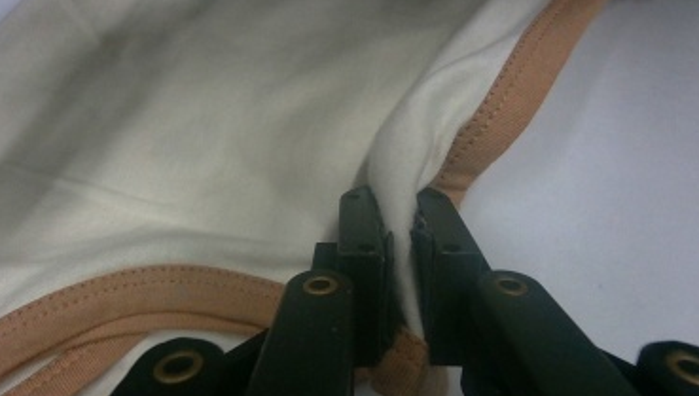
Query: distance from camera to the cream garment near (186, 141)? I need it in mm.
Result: approx. 123 mm
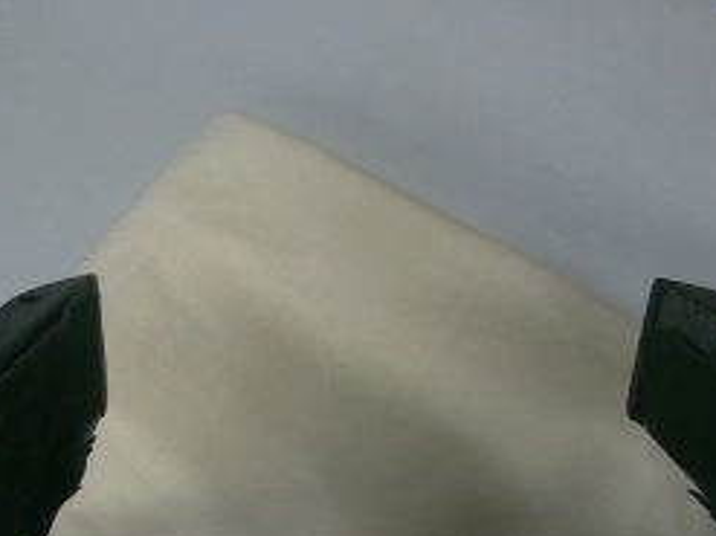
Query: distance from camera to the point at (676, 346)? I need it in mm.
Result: approx. 88 mm
